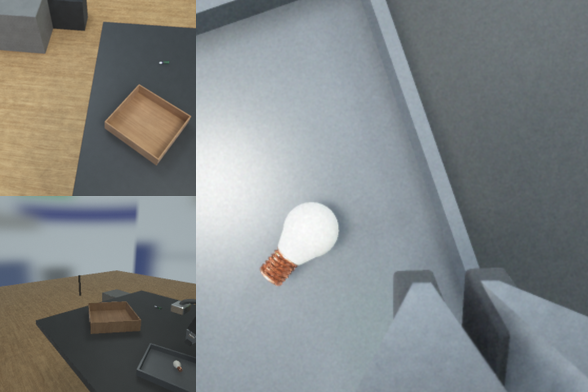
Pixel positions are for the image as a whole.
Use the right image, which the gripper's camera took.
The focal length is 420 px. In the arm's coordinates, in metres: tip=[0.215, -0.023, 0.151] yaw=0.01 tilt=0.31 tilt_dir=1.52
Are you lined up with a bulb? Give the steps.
Bulb: at (301, 241)
Going straight down, the gripper lands at: (398, 246)
Error right in the picture ≈ -0.041 m
Error up in the picture ≈ 0.007 m
Picture right, in the arm's axes = (cos(yaw), sin(yaw)) = (cos(0.01), sin(0.01)) = (1.000, 0.010)
Picture up, in the arm's axes = (-sin(yaw), cos(yaw)) = (-0.010, 1.000)
Move = error right × picture right + error up × picture up = -0.041 × (1.000, 0.010) + 0.007 × (-0.010, 1.000) = (-0.041, 0.007) m
New position = tip + move = (0.215, -0.023) + (-0.041, 0.007) = (0.174, -0.016) m
Length of the move = √((-0.041)² + 0.007²) = 0.042 m
Lined up (within 0.02 m)? 0.042 ≥ 0.02, so no
